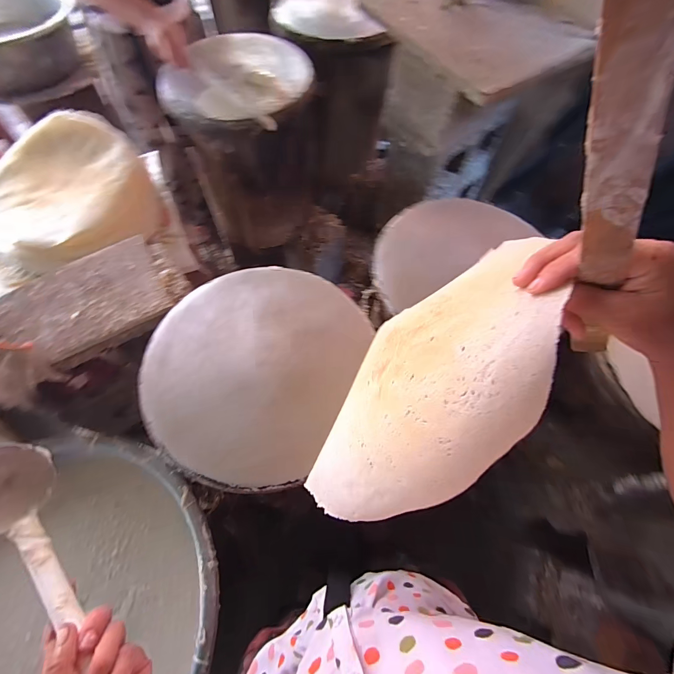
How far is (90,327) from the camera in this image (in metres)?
0.62

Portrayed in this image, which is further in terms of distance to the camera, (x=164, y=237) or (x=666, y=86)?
(x=164, y=237)

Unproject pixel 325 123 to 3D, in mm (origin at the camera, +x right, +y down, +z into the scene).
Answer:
(-39, -738, 1148)

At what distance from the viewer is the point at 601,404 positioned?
0.62 metres

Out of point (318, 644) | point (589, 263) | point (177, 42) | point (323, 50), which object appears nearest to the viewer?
point (589, 263)

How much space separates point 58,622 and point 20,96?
188.6cm

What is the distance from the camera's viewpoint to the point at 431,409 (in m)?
0.29

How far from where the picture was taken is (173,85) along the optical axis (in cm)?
85.9

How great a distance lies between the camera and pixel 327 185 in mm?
1304

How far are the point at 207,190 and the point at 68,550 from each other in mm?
1018

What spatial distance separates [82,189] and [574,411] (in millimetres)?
1225

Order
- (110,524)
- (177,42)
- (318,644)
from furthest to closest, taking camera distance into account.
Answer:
(177,42) > (110,524) > (318,644)

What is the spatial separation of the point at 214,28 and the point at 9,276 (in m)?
1.54

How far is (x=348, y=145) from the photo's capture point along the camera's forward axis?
4.057 ft

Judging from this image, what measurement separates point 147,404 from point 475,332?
0.48 meters

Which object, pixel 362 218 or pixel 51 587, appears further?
pixel 362 218

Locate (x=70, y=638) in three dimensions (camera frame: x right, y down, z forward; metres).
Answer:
(-0.217, 0.246, 0.271)

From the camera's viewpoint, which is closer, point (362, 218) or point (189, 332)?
point (189, 332)

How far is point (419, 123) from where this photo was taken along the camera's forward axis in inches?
32.84

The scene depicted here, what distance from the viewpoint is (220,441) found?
1.629 ft

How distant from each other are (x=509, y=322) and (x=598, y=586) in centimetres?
103.5

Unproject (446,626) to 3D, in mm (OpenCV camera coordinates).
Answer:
(103, 271, 311)

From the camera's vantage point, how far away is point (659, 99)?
0.415ft
